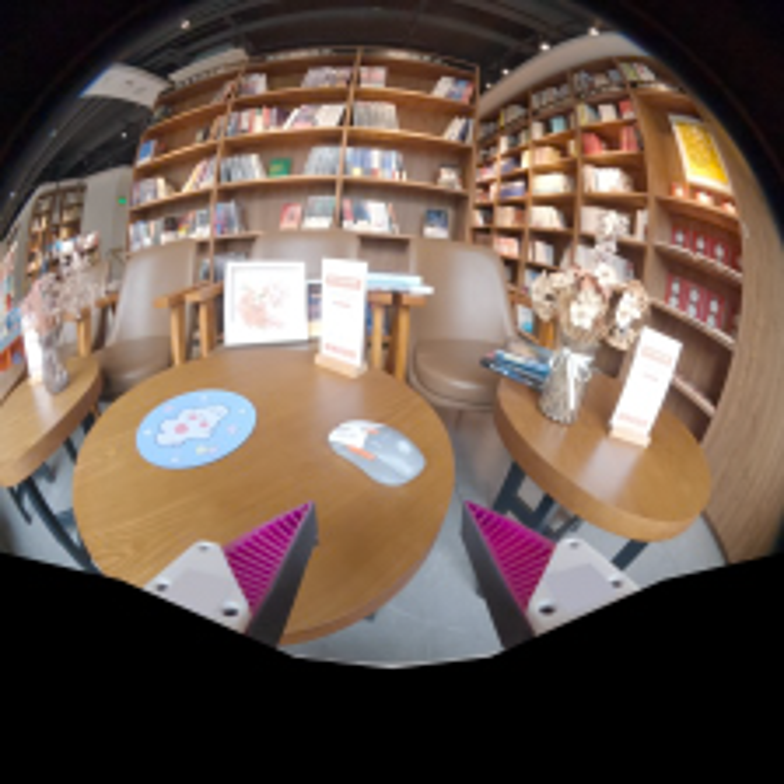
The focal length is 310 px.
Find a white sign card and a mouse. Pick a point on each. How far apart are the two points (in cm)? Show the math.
White sign card: pixel (642, 407), depth ≈ 43.6 cm
Mouse: pixel (379, 449), depth ≈ 34.8 cm
Difference in the image plane ≈ 49.4 cm
Depth difference = 43.6 − 34.8 = 8.8 cm
Distance = √(difference in the image plane² + depth difference²) = √(49.4² + 8.8²) = 50.2 cm
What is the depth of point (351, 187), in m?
1.79
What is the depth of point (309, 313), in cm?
101.4
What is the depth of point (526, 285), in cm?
281.5
